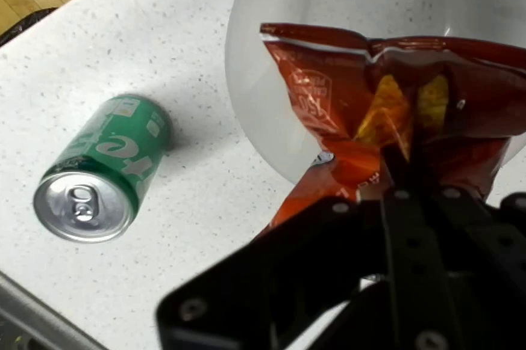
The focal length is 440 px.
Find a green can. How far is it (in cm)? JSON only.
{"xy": [93, 185], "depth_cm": 24.9}
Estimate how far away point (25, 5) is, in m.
1.036
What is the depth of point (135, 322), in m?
0.452
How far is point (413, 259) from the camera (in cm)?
9.4
